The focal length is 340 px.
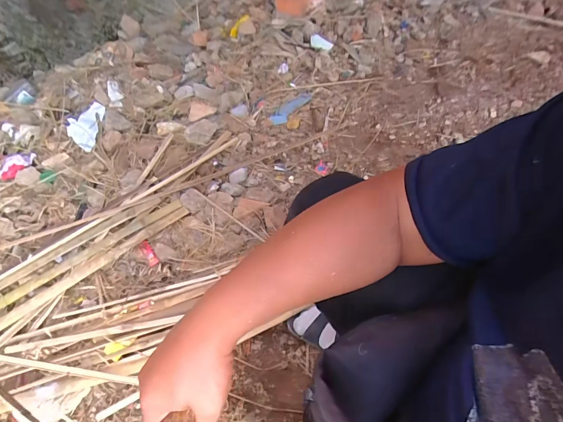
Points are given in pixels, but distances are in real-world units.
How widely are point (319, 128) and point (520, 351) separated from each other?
925 millimetres

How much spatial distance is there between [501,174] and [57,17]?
4.950ft

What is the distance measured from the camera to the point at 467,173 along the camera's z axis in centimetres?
27.4

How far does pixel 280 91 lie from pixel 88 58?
2.452 feet

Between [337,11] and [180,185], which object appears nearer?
[180,185]

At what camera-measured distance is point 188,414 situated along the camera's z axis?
31.5 centimetres

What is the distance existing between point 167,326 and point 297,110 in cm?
76.0

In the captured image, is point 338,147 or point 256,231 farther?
point 338,147

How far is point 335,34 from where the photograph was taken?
131.4cm

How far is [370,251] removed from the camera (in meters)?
0.339

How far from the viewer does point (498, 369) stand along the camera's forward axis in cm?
26.6

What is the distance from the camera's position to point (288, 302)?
324 mm

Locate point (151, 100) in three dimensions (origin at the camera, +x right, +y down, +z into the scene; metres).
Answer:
(-0.437, -0.374, 1.140)

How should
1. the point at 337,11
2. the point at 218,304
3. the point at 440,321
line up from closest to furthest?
the point at 218,304, the point at 440,321, the point at 337,11

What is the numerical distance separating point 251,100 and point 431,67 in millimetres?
667

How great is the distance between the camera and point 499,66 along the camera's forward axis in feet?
3.990

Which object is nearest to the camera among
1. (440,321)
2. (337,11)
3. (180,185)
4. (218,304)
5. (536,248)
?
(536,248)

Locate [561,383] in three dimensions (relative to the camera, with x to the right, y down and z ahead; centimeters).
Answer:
(17.4, 10.7, 21.0)

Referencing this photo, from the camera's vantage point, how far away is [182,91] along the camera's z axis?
1.122 m

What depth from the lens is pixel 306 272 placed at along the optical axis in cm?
32.4

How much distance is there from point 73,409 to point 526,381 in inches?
31.46

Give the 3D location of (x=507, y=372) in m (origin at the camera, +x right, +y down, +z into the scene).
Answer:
(0.175, 0.126, 0.263)

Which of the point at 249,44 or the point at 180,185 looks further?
the point at 249,44
